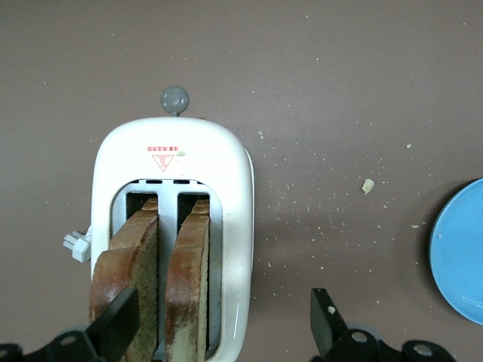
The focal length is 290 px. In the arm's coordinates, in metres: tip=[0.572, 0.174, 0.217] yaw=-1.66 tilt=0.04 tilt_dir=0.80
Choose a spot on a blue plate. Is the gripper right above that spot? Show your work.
Blue plate: pixel (456, 237)
Going straight down, the gripper lands at: (233, 258)
Gap right in the image ~ 0.282 m
Gap up in the image ~ -0.028 m (measured parallel to the ground, though from here the point appears above the landing spot)
Image right, in the arm's axes = (cos(yaw), sin(yaw)) = (cos(-1.66), sin(-1.66)) = (-0.089, -0.996)
Image up, in the arm's axes = (-sin(yaw), cos(yaw)) = (0.996, -0.089)
Move = gap right * image right + gap up * image up = 0.282 * (-0.089, -0.996) + (-0.028) * (0.996, -0.089) = (-0.053, -0.278) m
New position = tip + move = (0.572, 0.174) + (-0.053, -0.278) = (0.519, -0.104) m
Length of the move = sqrt((-0.053)**2 + (-0.278)**2) = 0.283 m
Lined up (within 0.02 m)? 0.283 >= 0.02, so no
